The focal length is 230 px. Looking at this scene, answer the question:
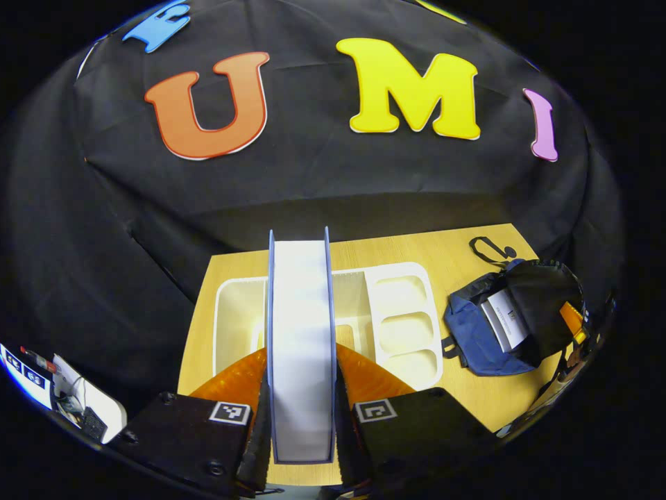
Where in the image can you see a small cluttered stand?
(70, 396)

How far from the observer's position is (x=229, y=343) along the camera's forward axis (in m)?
0.304

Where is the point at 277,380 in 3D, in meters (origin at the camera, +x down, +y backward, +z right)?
(0.080, -0.097, -0.028)

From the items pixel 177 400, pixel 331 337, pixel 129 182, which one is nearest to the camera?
pixel 177 400

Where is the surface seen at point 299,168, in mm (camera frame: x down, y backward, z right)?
(-201, -443, -68)

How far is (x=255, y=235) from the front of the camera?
1.842 ft

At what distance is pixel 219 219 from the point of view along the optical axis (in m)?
0.505

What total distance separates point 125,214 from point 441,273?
0.908 m

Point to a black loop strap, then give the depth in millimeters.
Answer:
(490, 250), 582 millimeters

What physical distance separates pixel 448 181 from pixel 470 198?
0.110 metres

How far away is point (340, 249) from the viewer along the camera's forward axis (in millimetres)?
595

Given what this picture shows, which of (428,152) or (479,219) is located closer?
(428,152)

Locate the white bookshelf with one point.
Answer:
(403, 312)

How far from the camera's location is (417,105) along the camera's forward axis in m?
0.348

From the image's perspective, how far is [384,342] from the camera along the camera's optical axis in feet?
0.881

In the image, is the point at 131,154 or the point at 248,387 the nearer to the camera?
the point at 248,387

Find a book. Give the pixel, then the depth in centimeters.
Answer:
(302,333), 11.6 centimeters

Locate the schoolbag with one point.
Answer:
(486, 333)

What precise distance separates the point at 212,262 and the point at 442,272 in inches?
25.58

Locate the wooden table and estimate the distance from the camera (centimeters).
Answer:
(458, 250), 59.1 centimeters

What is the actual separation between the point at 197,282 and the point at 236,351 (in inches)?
19.63

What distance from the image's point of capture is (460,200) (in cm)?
54.3

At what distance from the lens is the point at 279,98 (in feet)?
1.054
